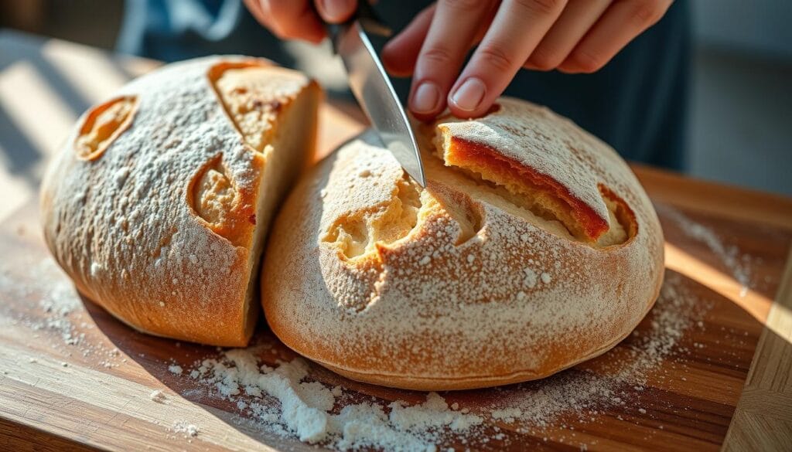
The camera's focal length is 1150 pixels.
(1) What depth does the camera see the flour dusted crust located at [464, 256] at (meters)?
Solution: about 0.499 meters
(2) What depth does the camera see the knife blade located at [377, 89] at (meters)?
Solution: about 0.554 meters
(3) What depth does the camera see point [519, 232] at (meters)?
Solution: about 0.507 meters
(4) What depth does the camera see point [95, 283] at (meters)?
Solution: about 0.546 meters
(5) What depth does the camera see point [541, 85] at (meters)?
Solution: about 0.722 meters
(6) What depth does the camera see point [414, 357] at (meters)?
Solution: about 0.500 meters
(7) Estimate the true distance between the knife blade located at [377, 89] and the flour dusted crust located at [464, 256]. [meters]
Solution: about 0.104 meters
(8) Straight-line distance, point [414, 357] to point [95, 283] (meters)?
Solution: about 0.161 meters
